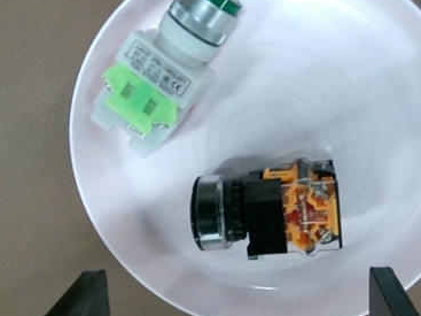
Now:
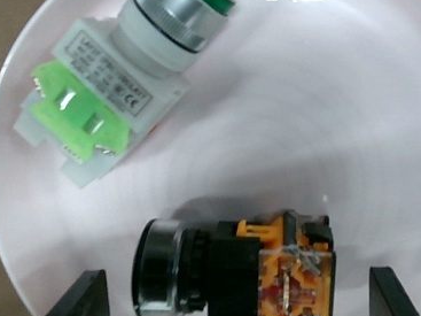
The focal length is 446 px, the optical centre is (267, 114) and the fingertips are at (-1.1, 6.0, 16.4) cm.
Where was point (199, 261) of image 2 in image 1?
[238, 200]
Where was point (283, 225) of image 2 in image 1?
[298, 168]
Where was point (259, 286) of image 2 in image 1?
[284, 212]
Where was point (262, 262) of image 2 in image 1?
[284, 193]
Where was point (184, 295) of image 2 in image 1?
[230, 227]
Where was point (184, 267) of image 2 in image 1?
[227, 206]
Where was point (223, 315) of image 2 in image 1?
[260, 238]
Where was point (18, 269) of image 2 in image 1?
[102, 224]
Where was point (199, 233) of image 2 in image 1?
[235, 182]
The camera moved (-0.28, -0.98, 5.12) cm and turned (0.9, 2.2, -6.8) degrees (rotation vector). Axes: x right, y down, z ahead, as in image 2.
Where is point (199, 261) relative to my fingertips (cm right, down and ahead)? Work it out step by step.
Same point in image 1: (238, 200)
Lens distortion: small
With the camera's turn undone = (238, 200) rotated by (-0.9, -2.2, 6.8) degrees = (210, 203)
Parallax in y = 203 - 261 = -58 px
Pixels from centre = 203 - 114 = 89 px
Depth = (focal length * move down - pixels from centre * move ahead) / parallax = (446 * (-0.98) - 89 * 5.12) / (-58) = (-437.08 - 455.68) / (-58) = -892.76 / (-58) = 15.4 cm
Right of the camera = (x - centre x) * depth / focal length = (199 - 267) * 15.4 / 446 = -2.3 cm
Down from the camera = (y - centre y) * depth / focal length = (261 - 114) * 15.4 / 446 = 5.1 cm
Offset = (right, down, depth) - fingertips = (-2.3, 5.1, 15.4) - (-1.1, 6.0, 16.4) = (-1.2, -0.9, -1.0) cm
Would closing now pinch that exact spot? yes
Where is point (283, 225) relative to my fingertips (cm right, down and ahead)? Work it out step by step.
Same point in image 1: (298, 168)
Lens distortion: small
With the camera's turn undone = (298, 168) rotated by (-0.9, -2.2, 6.8) degrees = (274, 177)
Parallax in y = 177 - 225 = -48 px
Pixels from centre = 177 - 114 = 63 px
Depth = (focal length * move down - pixels from centre * move ahead) / parallax = (446 * (-0.98) - 63 * 5.12) / (-48) = (-437.08 - 322.56) / (-48) = -759.64 / (-48) = 15.8 cm
Right of the camera = (x - centre x) * depth / focal length = (283 - 267) * 15.8 / 446 = 0.6 cm
Down from the camera = (y - centre y) * depth / focal length = (225 - 114) * 15.8 / 446 = 3.9 cm
Offset = (right, down, depth) - fingertips = (0.6, 3.9, 15.8) - (-1.1, 6.0, 16.4) = (1.7, -2.1, -0.6) cm
Would closing now pinch that exact spot? no
